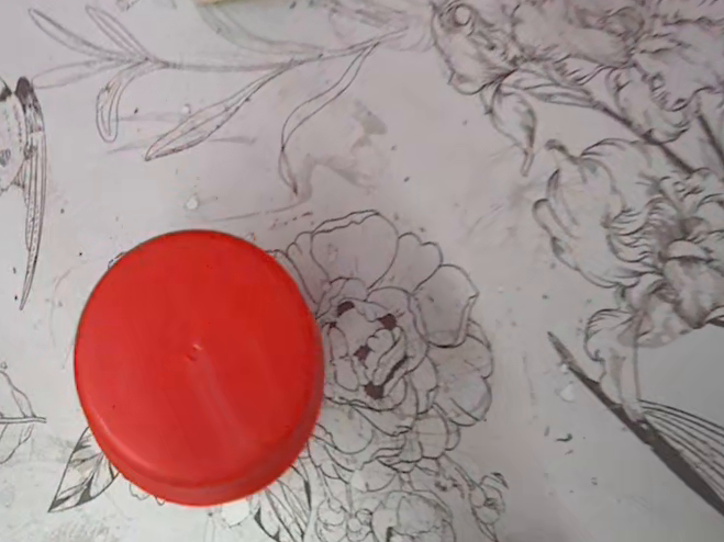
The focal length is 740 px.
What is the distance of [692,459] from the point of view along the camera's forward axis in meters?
0.336

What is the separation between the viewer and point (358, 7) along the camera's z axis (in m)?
0.370

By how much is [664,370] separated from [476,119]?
12.6 centimetres

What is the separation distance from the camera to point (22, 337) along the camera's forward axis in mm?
307

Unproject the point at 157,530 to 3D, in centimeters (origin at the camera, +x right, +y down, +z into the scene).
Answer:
(-8.6, 10.1, 29.5)

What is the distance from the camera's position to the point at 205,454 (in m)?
0.184

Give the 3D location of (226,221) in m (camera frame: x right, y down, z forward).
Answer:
(-0.063, -0.021, 0.334)

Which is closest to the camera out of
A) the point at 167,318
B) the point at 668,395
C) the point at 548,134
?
the point at 167,318

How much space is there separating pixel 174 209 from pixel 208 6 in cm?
10.0

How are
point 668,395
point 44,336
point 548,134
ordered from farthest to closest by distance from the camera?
point 548,134 → point 668,395 → point 44,336

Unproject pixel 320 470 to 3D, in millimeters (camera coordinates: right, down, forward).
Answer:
(-20, 78, 312)

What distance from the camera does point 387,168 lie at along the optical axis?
35.1 centimetres

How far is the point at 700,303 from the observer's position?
0.353 metres

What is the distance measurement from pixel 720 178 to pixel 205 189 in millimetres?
222

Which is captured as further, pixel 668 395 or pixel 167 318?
pixel 668 395

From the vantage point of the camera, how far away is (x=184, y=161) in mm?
339

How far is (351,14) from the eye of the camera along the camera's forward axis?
36.8cm

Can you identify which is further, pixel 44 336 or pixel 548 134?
pixel 548 134

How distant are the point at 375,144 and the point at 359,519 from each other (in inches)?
6.11

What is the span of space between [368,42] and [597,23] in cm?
10.3

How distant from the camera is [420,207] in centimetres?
34.8

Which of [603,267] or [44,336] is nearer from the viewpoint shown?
[44,336]

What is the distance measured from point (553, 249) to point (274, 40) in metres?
0.155
